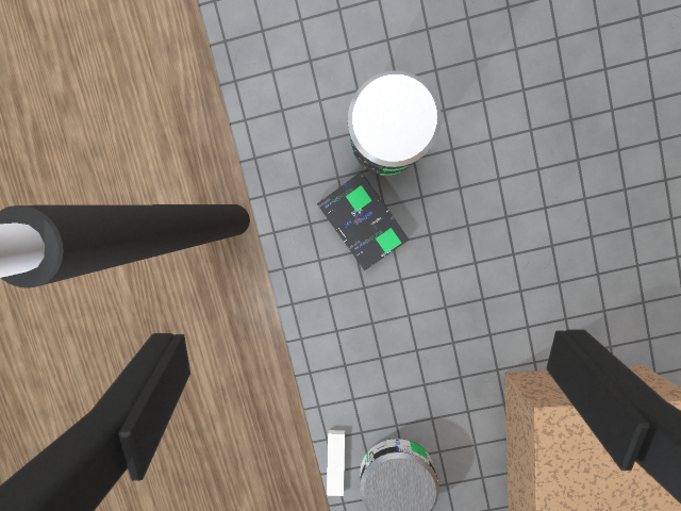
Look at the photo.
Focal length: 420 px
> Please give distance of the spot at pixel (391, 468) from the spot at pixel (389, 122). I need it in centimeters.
35
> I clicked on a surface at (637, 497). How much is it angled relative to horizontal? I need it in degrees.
0
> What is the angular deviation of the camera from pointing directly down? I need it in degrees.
8
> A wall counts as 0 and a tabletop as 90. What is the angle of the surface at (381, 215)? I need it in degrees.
90
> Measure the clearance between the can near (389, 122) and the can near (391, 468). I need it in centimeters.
29
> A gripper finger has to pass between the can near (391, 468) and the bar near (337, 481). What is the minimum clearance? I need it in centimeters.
2
